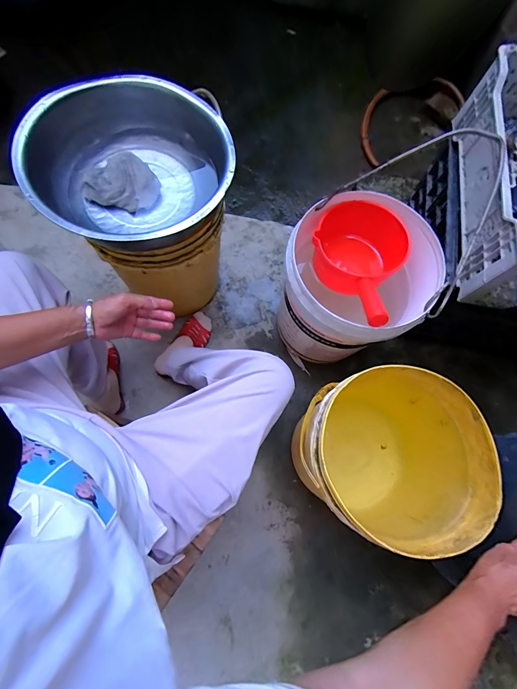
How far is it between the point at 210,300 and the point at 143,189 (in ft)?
1.283

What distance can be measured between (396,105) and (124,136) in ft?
5.030

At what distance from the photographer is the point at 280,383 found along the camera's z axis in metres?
0.522

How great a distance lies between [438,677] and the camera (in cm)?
27.1

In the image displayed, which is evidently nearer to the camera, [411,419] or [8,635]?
[8,635]

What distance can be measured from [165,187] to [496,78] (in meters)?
0.744

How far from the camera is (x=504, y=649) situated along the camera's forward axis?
735 mm

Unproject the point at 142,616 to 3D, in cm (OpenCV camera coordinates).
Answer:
(-8.4, 19.7, 21.9)

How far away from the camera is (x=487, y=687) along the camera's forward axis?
71.1 cm

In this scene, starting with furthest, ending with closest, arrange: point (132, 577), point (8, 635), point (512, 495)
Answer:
point (512, 495) > point (132, 577) > point (8, 635)

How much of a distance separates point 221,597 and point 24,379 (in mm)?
674

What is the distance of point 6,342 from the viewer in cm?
38.3

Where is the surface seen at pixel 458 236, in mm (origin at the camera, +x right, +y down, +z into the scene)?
(457, -245, 735)

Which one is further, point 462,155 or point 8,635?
point 462,155

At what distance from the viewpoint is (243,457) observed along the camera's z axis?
460 millimetres

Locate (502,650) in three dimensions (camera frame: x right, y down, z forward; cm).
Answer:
(57.3, 72.1, 73.4)

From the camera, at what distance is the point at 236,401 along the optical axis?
0.491 meters

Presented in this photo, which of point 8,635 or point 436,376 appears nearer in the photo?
point 8,635

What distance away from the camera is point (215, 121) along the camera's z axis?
60.0cm

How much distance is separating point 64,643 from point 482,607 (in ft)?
1.326

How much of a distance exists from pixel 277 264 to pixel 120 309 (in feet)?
2.085

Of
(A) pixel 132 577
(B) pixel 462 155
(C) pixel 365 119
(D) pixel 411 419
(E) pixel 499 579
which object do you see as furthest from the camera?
(C) pixel 365 119

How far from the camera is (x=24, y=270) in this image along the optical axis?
0.539 meters
